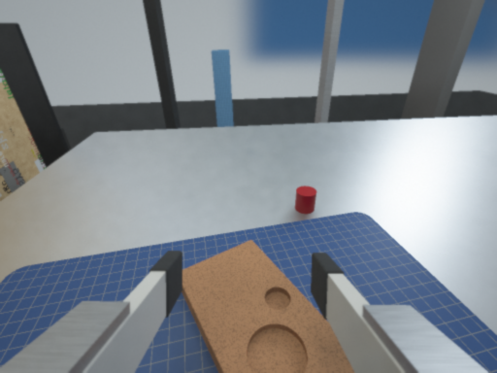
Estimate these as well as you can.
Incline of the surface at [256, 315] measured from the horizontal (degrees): 0°
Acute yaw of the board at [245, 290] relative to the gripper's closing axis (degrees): 58°
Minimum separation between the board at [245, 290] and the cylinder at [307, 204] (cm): 9.6 cm
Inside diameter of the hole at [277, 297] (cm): 2.0 cm
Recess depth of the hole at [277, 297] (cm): 0.6 cm
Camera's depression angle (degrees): 30°
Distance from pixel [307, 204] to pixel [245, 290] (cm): 15.2 cm
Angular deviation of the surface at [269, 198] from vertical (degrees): 90°
